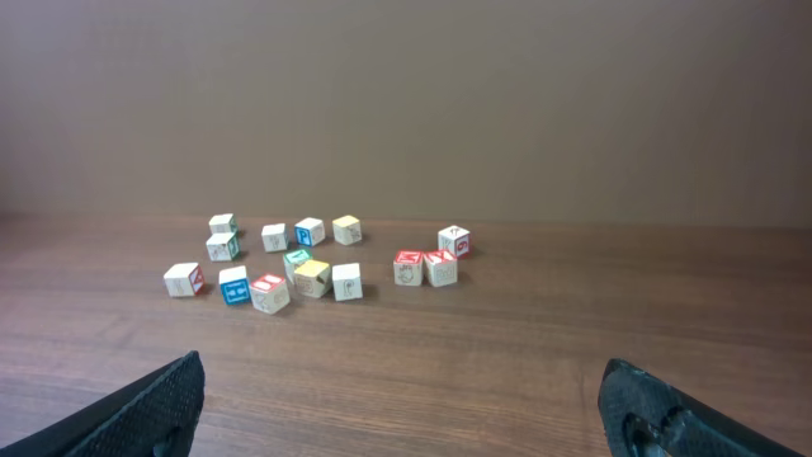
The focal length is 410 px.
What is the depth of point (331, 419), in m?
0.31
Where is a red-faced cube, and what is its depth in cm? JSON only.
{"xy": [410, 258], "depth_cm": 47.6}
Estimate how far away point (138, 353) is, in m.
0.40
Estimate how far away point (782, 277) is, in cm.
43.9
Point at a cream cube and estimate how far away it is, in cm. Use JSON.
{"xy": [348, 290], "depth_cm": 45.6}
